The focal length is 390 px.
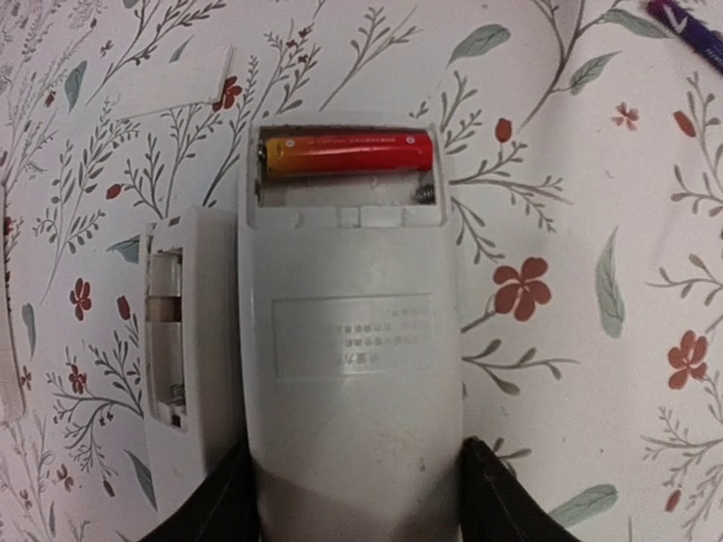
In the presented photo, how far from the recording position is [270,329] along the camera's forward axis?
8.4cm

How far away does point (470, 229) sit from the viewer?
0.351 ft

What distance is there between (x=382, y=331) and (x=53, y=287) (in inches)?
6.21

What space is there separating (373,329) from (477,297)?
0.118ft

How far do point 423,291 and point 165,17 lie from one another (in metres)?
0.177

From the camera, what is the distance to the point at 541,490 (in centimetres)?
9.4

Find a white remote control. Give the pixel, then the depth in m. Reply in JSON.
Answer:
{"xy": [350, 373], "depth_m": 0.084}

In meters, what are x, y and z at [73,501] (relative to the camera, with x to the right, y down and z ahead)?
(-0.141, 0.116, 0.129)

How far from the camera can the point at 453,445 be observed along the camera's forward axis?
0.085m

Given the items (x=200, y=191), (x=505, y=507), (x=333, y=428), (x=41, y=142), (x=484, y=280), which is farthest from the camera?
(x=41, y=142)

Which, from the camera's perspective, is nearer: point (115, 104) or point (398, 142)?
point (398, 142)

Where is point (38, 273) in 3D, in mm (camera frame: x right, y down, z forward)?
(-157, 4, 145)

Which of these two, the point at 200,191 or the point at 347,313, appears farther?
the point at 200,191

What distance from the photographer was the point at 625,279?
9.6 cm

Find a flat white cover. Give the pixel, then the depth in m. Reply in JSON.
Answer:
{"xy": [170, 85], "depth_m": 0.137}

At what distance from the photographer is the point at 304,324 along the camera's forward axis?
0.084 m

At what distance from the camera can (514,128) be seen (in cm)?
10.7

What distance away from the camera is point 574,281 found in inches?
3.90

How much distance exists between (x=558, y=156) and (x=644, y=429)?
89 mm
